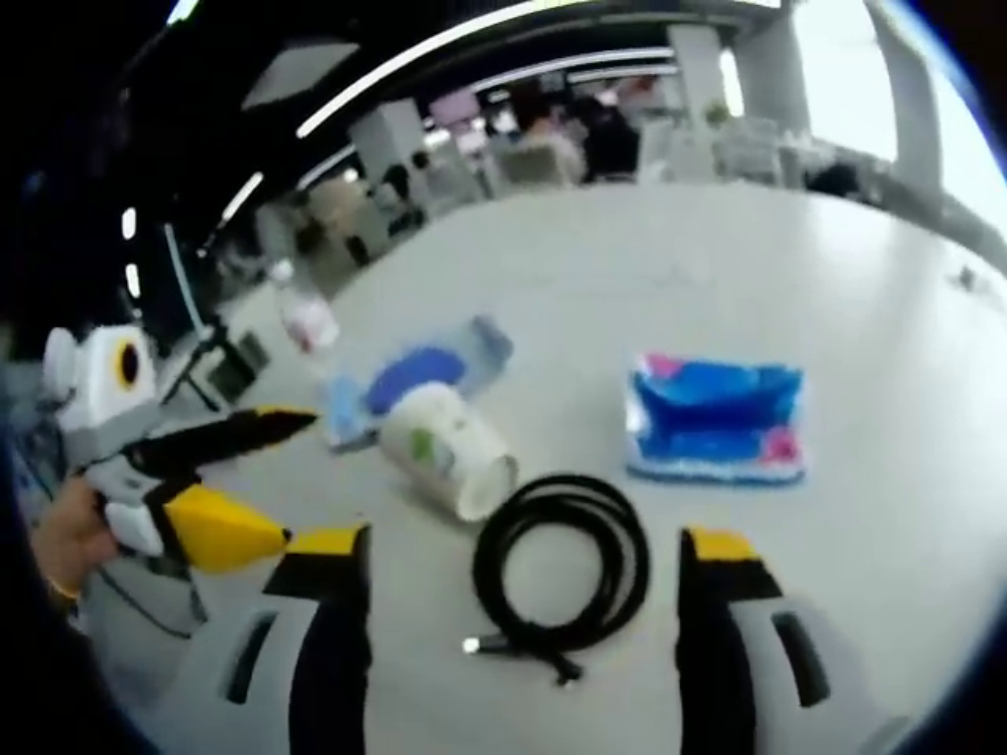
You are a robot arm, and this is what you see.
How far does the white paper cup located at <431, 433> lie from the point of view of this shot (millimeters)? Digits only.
197

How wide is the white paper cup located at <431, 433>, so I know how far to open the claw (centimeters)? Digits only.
6.0

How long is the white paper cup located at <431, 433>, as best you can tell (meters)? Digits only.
0.096

